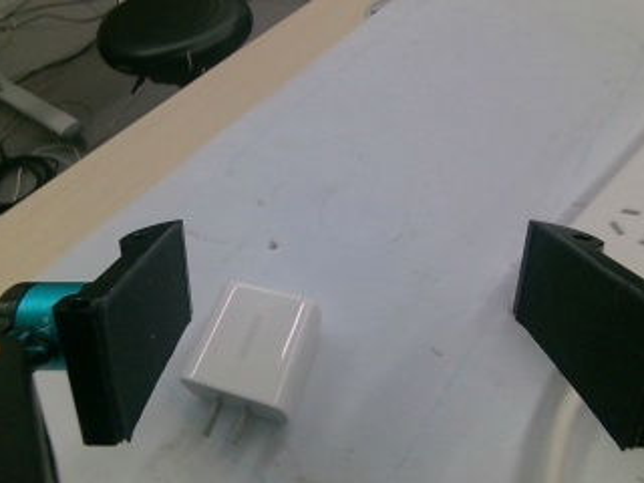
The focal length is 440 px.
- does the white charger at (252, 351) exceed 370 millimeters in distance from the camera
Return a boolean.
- False
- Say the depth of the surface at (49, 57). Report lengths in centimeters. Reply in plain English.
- In camera coordinates, the surface at (49, 57) has a depth of 155.3 centimeters.
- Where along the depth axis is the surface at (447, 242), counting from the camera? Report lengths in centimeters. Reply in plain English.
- The z-distance from the camera to the surface at (447, 242) is 23.5 centimeters.
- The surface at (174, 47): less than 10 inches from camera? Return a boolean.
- False
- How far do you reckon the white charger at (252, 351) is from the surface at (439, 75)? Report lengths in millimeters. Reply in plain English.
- The distance separating the white charger at (252, 351) and the surface at (439, 75) is roughly 248 millimeters.
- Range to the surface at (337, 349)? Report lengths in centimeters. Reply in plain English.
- The range from the camera to the surface at (337, 349) is 20.3 centimeters.
